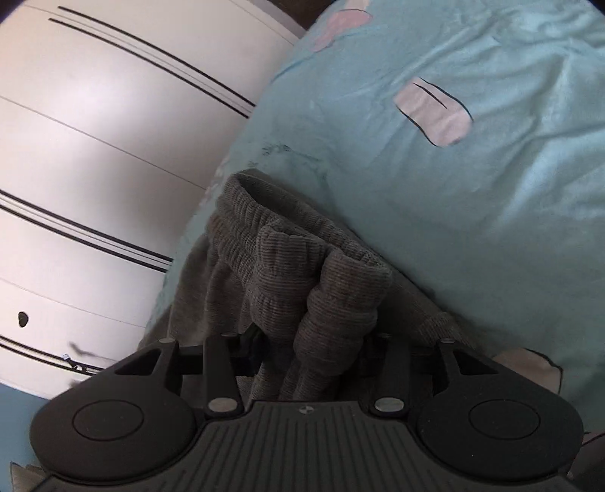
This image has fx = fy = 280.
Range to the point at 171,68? 816mm.
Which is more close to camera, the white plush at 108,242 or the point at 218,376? Can't see any white plush.
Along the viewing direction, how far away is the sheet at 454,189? 143mm.
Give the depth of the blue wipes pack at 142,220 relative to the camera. Blue wipes pack not visible.
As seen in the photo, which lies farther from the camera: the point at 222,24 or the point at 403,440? The point at 222,24.
